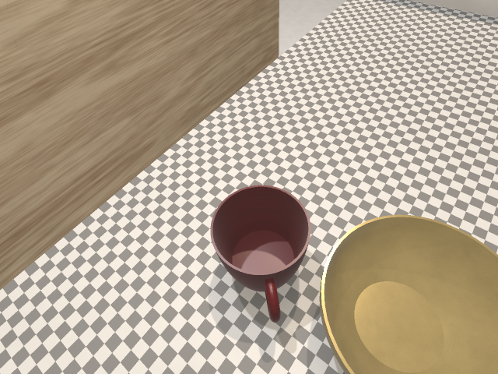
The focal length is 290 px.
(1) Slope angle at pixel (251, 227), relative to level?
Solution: About 78 deg.
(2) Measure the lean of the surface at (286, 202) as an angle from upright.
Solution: About 2 deg.
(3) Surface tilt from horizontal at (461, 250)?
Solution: About 81 deg.
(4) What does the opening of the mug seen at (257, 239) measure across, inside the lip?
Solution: About 3.6 inches.
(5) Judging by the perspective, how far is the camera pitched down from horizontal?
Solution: About 54 deg.
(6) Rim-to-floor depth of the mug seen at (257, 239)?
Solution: About 3.2 inches.
